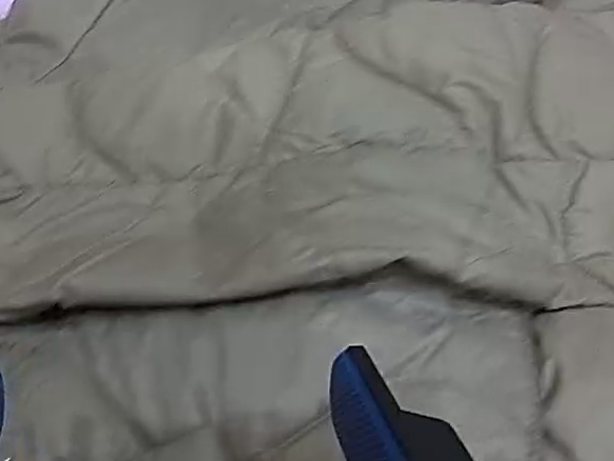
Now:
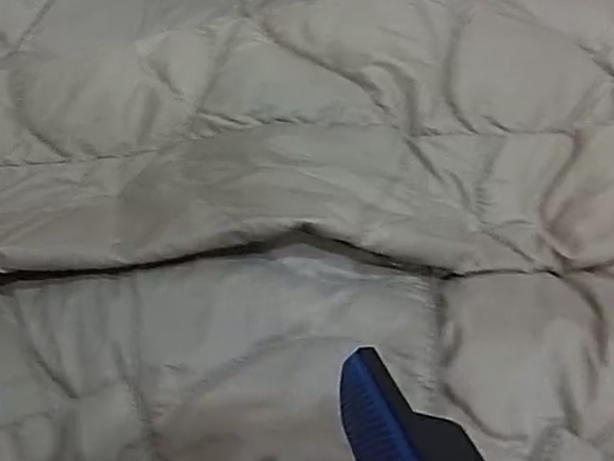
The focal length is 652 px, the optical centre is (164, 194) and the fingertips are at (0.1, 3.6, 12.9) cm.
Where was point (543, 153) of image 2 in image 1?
out of view
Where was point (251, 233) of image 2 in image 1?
[343, 267]
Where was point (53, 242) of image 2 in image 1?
[124, 274]
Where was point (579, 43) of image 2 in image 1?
out of view
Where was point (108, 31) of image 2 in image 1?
[167, 41]
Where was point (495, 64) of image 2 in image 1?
[575, 86]
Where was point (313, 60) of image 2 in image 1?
[394, 79]
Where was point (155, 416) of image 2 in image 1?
out of view
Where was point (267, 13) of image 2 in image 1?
[339, 26]
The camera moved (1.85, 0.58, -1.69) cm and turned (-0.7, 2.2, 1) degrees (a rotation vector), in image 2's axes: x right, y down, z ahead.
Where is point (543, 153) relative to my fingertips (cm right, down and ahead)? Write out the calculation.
Match in image 1: out of view, so can't triangulate
Depth ≈ 22.5 cm
Right of the camera ≈ 14.9 cm
Down from the camera ≈ -1.6 cm
From the fingertips = (right, down, depth) - fingertips = (14.9, -1.6, 22.5) - (0.1, 3.6, 12.9) = (14.8, -5.2, 9.6) cm
Between the fingers? no
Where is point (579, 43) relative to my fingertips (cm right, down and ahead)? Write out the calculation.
Match in image 1: out of view, so can't triangulate
Depth ≈ 25.5 cm
Right of the camera ≈ 19.5 cm
Down from the camera ≈ -7.1 cm
From the fingertips = (right, down, depth) - fingertips = (19.5, -7.1, 25.5) - (0.1, 3.6, 12.9) = (19.4, -10.7, 12.6) cm
Between the fingers? no
